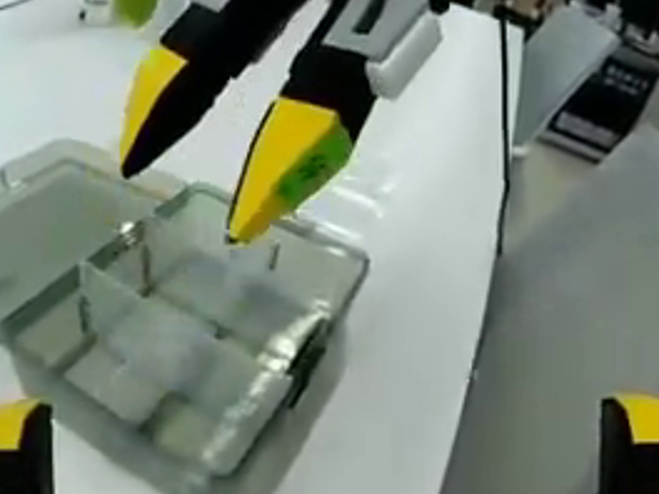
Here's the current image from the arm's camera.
How far away does the spot at (x=507, y=368) sit from the point where this was shot? 31.4 centimetres
Between the spot at (x=512, y=412) and the spot at (x=410, y=260), what's closest to the camera? the spot at (x=512, y=412)
Give the range difference of the spot at (x=178, y=238) relative to the spot at (x=131, y=372). 6.3 centimetres
